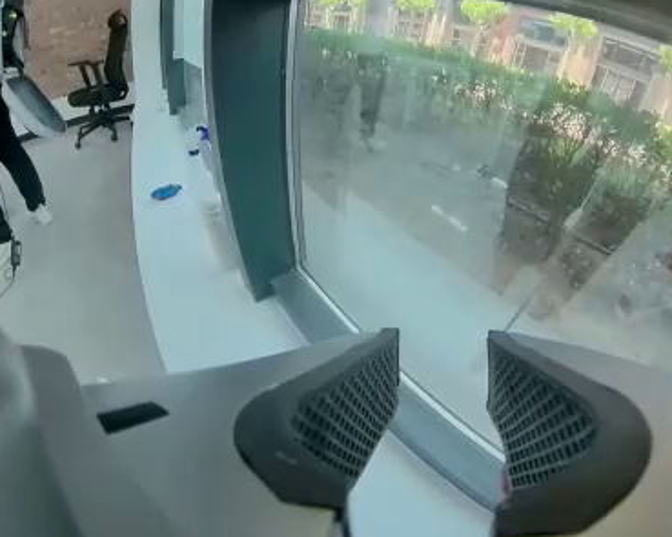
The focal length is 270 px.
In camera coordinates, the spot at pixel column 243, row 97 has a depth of 14.4 inches.
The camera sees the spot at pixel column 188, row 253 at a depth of 27.2 inches.
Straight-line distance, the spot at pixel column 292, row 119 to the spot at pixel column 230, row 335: 16.2 inches.
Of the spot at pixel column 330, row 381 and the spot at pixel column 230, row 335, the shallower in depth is the spot at pixel column 330, row 381.
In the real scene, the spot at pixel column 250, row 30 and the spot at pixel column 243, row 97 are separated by 3.8 inches, point to point.
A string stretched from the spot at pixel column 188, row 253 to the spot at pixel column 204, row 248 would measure 1.7 inches.
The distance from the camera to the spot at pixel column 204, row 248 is 27.4 inches.
